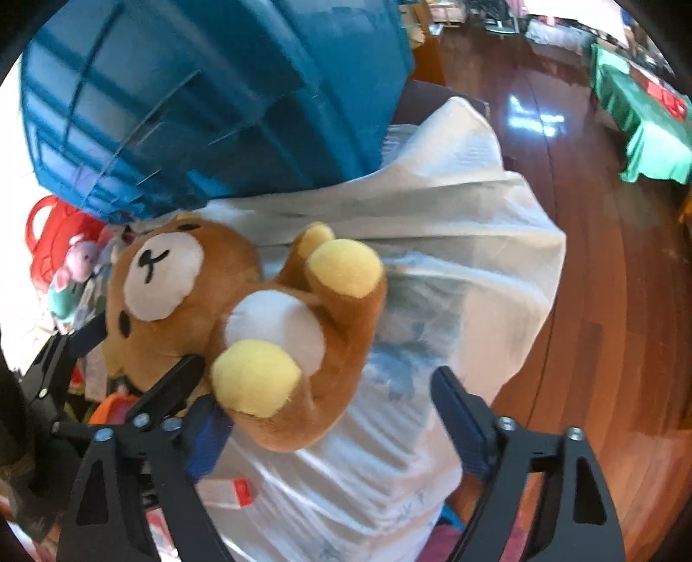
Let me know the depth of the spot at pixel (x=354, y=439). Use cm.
Around 15.2 cm
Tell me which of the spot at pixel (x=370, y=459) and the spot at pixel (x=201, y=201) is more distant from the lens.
The spot at pixel (x=201, y=201)
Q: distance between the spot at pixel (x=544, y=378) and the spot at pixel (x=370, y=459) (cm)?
Around 91.6 cm
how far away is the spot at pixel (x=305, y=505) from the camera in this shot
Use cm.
Around 14.5 cm
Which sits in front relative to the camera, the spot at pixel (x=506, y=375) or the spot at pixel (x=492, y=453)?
The spot at pixel (x=492, y=453)
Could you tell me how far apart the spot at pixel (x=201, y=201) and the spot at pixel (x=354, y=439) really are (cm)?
Around 20.7 cm
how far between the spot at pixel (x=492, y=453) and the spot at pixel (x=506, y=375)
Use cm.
Around 16.7 cm
